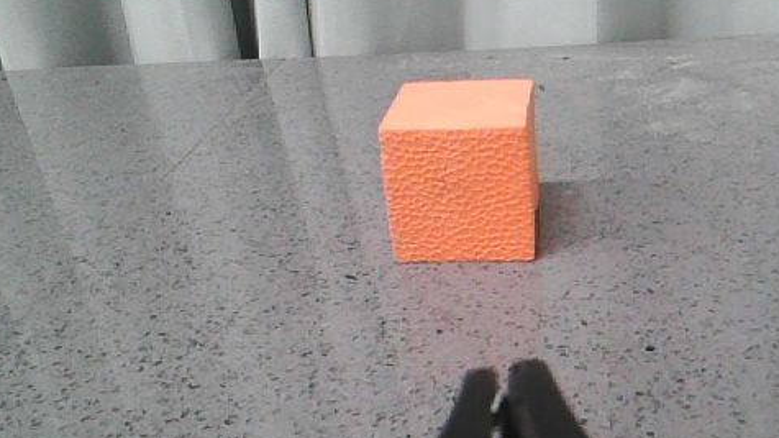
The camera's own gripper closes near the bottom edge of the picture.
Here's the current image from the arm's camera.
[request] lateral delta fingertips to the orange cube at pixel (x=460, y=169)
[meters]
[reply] 0.022 meters to the left
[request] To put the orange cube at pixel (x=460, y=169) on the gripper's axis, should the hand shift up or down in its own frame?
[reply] down
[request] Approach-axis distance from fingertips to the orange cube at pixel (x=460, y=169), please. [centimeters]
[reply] 20.5 centimeters
